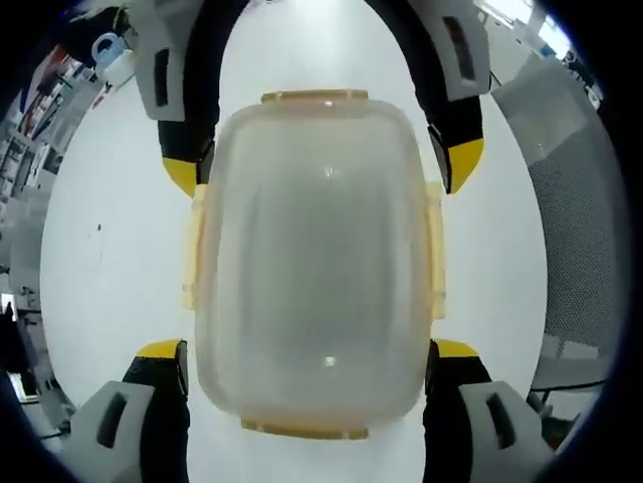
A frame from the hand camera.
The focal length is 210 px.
closest between the spot at (435, 132) and the spot at (186, 195) - The spot at (435, 132)
the spot at (452, 268) observed depth - 14.8 cm
camera-to-spot at (180, 181) distance - 9.6 cm
depth offset the spot at (135, 207) relative to the spot at (158, 323) - 2.6 cm
camera range to the spot at (397, 103) - 18.0 cm
